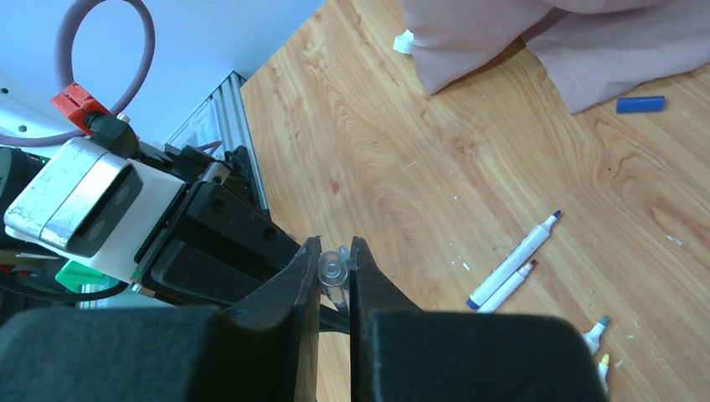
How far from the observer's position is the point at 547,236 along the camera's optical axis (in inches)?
11.96

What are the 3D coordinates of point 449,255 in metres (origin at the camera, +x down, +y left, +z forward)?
(0.055, -0.095, 0.350)

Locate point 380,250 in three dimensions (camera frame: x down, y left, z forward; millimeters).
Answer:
(57, -32, 396)

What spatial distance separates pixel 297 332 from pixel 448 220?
305 mm

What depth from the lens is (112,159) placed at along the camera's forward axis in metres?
0.146

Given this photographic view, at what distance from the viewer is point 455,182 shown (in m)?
0.370

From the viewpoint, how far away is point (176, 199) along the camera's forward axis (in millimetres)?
190

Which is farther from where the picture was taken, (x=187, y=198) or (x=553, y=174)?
(x=553, y=174)

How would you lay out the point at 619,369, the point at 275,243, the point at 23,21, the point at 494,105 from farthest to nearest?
the point at 23,21 > the point at 494,105 > the point at 619,369 > the point at 275,243

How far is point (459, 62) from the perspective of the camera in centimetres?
36.8

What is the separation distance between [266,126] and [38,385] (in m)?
0.598

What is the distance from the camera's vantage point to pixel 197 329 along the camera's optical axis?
0.036 m

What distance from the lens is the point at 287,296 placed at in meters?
0.084

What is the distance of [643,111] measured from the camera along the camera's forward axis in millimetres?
290

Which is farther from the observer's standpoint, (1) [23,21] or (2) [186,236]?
(1) [23,21]

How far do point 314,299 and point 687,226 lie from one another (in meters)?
0.292

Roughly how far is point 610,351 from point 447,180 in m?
0.196
